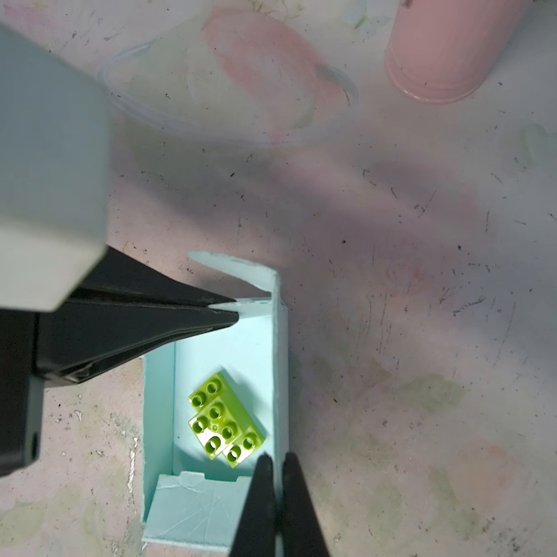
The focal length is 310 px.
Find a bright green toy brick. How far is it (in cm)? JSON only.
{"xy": [224, 428], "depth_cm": 24.1}
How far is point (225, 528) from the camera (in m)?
0.212
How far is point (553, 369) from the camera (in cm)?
24.5
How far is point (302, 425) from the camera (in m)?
0.261
